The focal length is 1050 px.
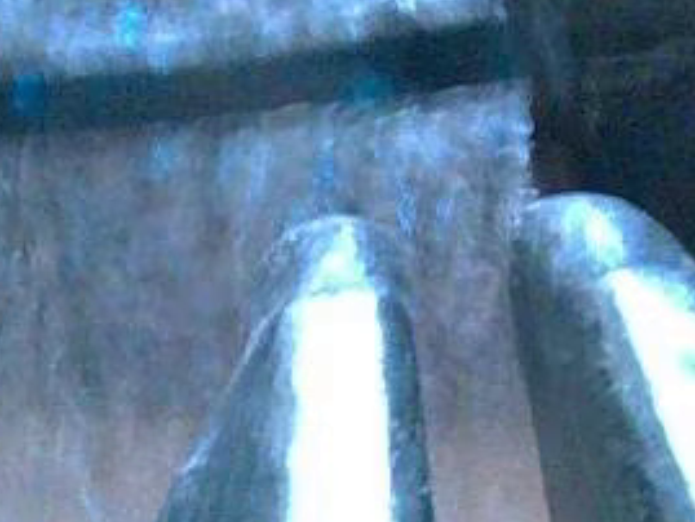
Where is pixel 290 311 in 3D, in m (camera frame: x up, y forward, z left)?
(-0.004, 0.074, 0.004)

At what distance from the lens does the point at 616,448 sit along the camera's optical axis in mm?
64

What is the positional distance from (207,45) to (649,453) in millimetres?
108

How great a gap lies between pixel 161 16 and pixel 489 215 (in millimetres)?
56

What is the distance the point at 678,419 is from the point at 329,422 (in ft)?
0.069

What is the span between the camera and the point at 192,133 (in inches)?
6.20

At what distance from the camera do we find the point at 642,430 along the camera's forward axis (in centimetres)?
6.3

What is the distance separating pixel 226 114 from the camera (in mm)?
155

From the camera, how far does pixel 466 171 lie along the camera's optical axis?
0.151m

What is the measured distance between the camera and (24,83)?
0.515ft

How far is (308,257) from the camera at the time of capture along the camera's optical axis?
0.085m

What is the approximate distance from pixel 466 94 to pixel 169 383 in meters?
0.071

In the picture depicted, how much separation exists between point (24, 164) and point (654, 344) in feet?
0.395

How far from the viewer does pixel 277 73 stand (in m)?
0.152

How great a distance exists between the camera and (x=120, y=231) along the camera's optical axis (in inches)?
6.50

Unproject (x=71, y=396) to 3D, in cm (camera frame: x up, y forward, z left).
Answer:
(-2.4, 18.1, 4.9)

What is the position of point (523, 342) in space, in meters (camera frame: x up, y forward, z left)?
(-0.007, 0.088, -0.015)
